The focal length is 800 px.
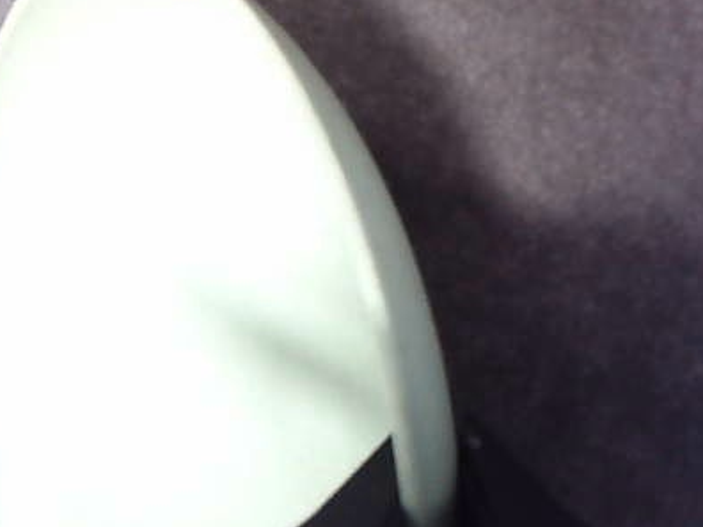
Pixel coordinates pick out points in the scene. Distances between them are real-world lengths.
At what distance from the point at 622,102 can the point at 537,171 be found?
0.018 metres

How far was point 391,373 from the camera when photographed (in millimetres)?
99

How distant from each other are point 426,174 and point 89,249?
0.363ft

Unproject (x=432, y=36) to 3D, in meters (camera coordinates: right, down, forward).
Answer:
(0.015, -0.041, 0.145)

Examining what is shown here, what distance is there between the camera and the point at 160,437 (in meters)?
0.210

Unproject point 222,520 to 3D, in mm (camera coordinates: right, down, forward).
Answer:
(-30, 60, 191)

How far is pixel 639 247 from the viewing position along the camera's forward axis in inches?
4.75

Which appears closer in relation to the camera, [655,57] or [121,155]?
[655,57]

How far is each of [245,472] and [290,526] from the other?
0.76 inches

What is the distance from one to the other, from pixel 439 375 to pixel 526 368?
1.43 inches

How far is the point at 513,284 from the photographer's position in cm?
13.6

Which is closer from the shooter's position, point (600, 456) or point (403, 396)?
point (403, 396)

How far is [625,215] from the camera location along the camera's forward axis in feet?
0.401

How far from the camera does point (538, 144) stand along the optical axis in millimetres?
131

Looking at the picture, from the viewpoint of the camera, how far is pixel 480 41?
0.138 m

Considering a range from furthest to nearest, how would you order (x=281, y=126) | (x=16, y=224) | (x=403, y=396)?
(x=16, y=224) > (x=281, y=126) > (x=403, y=396)

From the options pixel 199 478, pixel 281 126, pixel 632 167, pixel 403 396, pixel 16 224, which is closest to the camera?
pixel 403 396

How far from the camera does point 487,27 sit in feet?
0.448

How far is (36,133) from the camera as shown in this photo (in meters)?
0.213

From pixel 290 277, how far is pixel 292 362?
1.8 cm

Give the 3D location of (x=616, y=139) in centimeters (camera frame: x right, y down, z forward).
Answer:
(4.1, -1.9, 12.2)

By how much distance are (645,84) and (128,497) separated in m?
0.169

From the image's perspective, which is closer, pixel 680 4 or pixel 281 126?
pixel 680 4
